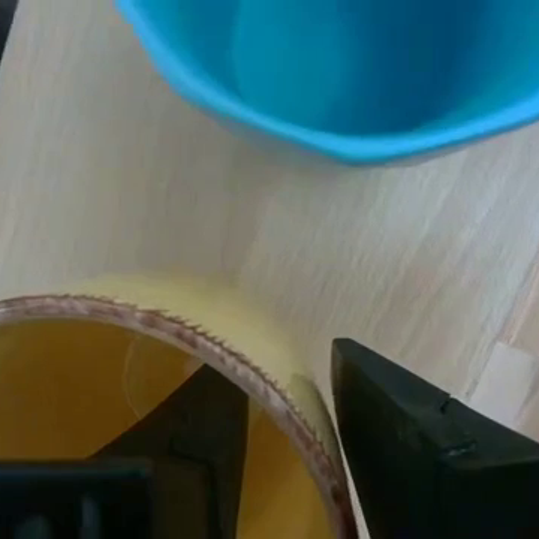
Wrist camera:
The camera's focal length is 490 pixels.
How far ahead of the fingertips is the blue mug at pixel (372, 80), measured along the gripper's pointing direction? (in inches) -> About 3.4 in.
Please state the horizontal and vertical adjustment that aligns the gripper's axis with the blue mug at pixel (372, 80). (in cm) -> The gripper should go 3.5 cm to the right and 5.9 cm up.
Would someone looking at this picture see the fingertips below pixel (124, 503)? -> No.
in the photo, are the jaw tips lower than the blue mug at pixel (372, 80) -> Yes.
